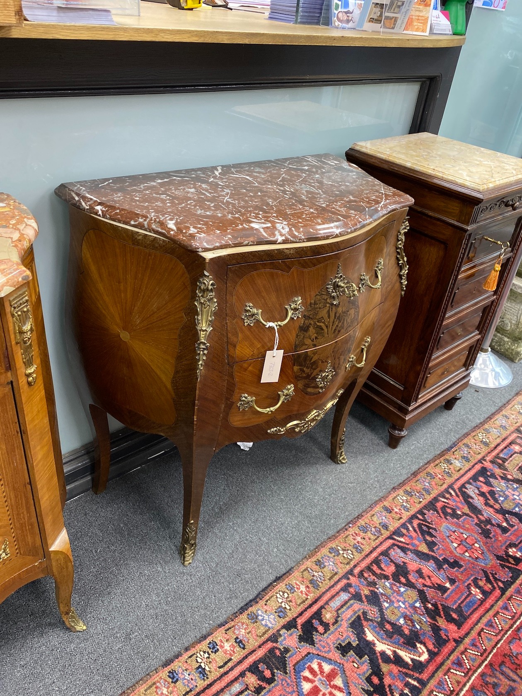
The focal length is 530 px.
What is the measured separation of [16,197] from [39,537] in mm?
692

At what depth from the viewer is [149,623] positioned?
1.24m

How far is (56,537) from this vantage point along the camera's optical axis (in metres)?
1.05

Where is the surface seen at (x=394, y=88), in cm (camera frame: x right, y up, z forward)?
(45, 88, 179)

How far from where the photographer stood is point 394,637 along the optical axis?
1.28m

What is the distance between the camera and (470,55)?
2.03 m

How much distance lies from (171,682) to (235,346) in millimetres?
734

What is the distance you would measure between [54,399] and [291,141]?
99cm

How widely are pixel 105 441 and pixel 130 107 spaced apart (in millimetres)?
848

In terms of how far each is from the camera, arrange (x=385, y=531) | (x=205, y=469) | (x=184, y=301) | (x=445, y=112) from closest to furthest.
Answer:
(x=184, y=301), (x=205, y=469), (x=385, y=531), (x=445, y=112)

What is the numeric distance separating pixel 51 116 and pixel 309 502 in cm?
122

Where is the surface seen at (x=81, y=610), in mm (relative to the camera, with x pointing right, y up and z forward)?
(-422, -619, 1248)

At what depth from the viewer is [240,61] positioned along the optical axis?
4.25ft

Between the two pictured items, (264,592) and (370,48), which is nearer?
(264,592)

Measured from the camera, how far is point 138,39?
1034mm

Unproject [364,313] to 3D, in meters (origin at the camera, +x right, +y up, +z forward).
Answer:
(0.26, 0.08, 1.31)

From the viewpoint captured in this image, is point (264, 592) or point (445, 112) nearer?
point (264, 592)

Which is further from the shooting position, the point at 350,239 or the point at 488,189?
the point at 488,189

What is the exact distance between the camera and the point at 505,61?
87.5 inches

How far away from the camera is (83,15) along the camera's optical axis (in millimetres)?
973

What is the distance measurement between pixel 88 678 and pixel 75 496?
0.52m

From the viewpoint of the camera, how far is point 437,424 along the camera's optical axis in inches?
79.3

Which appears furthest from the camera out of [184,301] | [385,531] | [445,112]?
[445,112]
